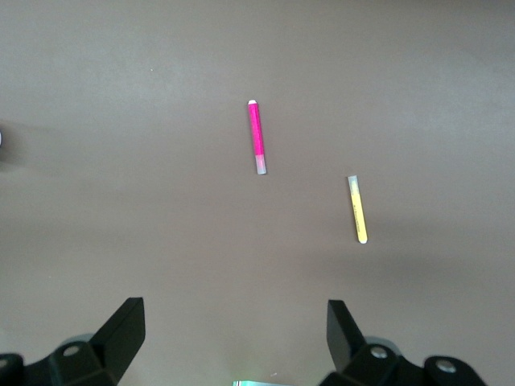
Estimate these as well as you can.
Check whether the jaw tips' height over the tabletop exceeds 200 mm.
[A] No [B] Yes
[B]
